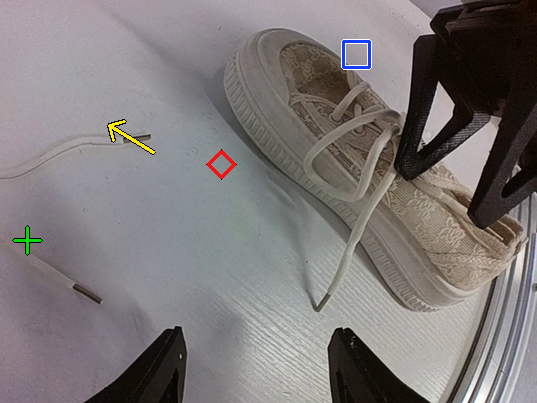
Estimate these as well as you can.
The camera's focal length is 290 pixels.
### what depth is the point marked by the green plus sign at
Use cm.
approximately 13.1 cm

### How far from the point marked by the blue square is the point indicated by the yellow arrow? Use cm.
approximately 26.5 cm

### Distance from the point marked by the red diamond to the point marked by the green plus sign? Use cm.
approximately 13.5 cm

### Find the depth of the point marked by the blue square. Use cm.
approximately 28.5 cm

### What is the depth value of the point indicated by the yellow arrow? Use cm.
approximately 17.3 cm

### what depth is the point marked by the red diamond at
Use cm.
approximately 18.5 cm

